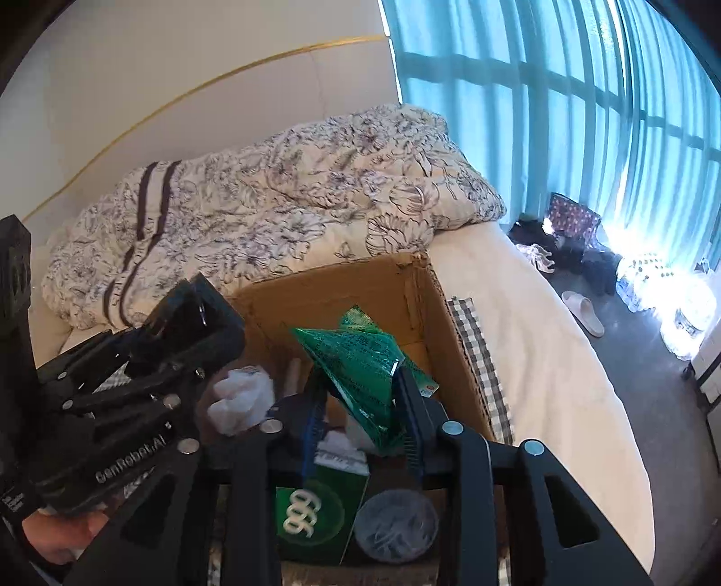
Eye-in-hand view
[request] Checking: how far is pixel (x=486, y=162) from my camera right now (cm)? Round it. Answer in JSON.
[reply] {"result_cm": 119}
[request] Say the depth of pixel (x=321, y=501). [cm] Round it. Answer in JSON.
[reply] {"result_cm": 16}
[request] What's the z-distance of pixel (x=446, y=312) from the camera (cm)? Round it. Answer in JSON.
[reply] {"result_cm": 21}
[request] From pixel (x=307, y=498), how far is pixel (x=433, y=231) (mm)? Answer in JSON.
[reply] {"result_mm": 475}
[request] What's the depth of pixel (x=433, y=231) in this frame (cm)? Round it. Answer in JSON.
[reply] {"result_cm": 50}
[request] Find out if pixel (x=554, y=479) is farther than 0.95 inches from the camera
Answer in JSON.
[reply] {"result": true}
